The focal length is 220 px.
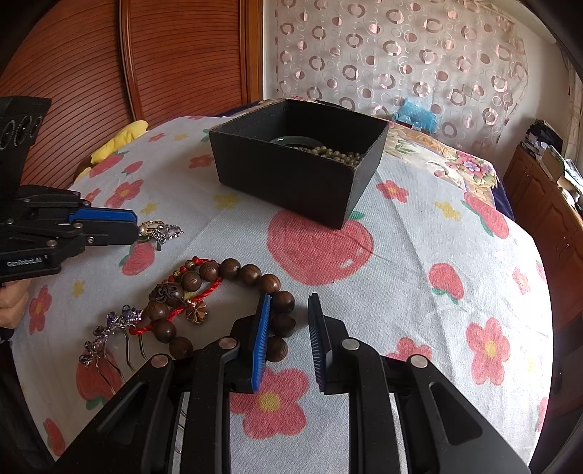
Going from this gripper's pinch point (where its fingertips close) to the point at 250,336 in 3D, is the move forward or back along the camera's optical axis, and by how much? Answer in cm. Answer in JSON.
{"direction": "back", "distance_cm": 4.6}

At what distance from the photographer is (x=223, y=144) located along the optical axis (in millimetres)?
166

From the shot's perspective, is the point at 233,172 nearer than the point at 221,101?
Yes

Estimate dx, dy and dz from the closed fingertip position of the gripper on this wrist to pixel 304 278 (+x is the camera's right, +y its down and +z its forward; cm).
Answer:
(0.8, -1.5, 1.4)

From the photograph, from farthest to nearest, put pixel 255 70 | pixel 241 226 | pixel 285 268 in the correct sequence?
pixel 255 70, pixel 241 226, pixel 285 268

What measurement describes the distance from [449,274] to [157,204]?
26.9 cm

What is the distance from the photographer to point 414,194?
205 millimetres

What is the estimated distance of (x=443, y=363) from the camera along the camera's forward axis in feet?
0.33

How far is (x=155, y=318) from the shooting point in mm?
108

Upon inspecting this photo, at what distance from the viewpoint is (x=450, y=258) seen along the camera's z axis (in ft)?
0.50

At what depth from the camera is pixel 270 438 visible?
0.08 meters

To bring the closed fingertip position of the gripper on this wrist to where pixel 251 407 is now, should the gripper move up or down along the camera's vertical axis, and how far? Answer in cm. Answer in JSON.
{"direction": "down", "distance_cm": 4.6}

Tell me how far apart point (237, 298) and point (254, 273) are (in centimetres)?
1.9

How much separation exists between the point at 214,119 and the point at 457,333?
45.0 centimetres

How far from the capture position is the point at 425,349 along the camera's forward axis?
109 millimetres

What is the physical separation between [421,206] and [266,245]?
0.512 feet

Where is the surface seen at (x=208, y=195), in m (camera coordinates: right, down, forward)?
(-0.078, -0.048, 0.198)

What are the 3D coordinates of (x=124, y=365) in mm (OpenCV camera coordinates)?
(-104, 75, 96)

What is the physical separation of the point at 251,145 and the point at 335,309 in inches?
5.01

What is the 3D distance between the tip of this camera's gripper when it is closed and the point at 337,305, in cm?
2.7

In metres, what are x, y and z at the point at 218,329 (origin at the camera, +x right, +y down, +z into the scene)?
(-0.042, 0.049, 0.119)

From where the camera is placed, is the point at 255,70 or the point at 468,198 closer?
the point at 468,198

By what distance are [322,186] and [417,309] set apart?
105mm

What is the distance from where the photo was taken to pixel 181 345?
10.1 cm

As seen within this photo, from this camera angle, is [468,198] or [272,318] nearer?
[272,318]

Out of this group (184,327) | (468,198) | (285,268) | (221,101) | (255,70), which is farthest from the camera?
(255,70)

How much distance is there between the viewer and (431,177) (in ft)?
0.76
